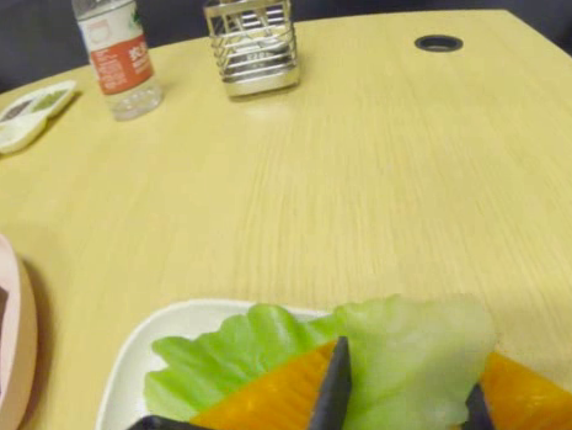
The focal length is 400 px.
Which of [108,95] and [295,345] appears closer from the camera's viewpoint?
[295,345]

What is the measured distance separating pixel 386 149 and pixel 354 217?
71mm

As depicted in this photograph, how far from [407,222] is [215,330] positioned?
0.122m

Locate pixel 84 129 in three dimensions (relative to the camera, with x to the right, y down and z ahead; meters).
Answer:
(-0.253, -0.101, 0.421)

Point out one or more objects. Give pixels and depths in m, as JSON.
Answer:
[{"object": "wooden table", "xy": [406, 190], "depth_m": 0.230}]

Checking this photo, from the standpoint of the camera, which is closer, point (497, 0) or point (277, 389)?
point (277, 389)

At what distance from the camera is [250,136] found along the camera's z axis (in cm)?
31.7

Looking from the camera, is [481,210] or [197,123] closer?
[481,210]

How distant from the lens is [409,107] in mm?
295

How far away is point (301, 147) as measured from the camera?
0.288 metres

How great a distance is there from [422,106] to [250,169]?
0.147m

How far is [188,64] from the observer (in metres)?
0.489

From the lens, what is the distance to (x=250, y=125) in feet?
1.081

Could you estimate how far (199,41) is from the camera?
1.848 feet

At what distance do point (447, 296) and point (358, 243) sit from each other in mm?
59

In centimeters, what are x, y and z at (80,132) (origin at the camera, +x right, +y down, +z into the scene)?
(-25.7, -9.7, 41.9)

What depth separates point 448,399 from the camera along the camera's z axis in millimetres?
107

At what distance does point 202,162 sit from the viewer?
305mm
